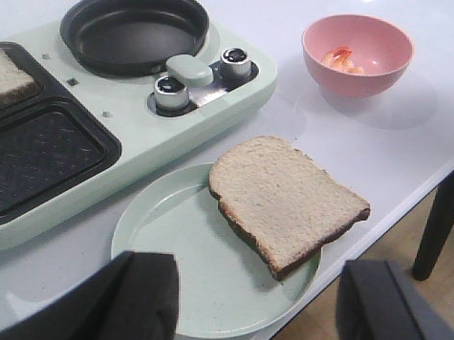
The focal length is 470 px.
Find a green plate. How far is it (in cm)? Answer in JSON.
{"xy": [230, 297], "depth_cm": 40.0}
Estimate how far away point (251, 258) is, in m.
0.429
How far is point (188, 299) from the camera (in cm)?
39.7
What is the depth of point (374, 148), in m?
0.534
